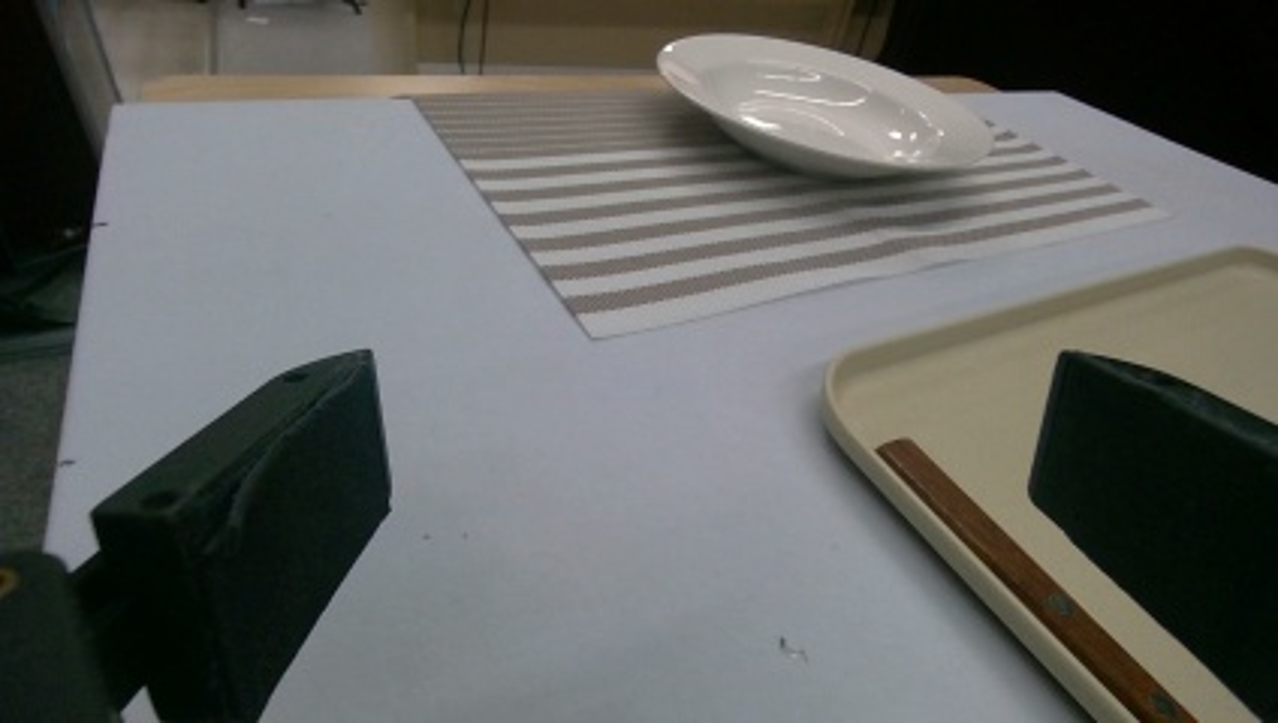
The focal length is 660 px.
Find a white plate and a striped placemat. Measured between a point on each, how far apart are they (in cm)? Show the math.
White plate: pixel (815, 106), depth: about 46.3 cm
Striped placemat: pixel (673, 233), depth: about 31.3 cm
Gap across the image: about 16.2 cm
Depth gap = 46.3 - 31.3 = 15.0 cm
Distance = sqrt(gap across the image^2 + depth gap^2) = sqrt(16.2^2 + 15.0^2) = 22.1 cm
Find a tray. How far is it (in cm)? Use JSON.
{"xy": [941, 387], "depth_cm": 25.0}
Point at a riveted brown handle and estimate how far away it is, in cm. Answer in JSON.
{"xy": [1062, 616], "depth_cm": 16.5}
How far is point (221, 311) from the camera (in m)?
0.222
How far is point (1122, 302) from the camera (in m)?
0.331
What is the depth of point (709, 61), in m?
0.445
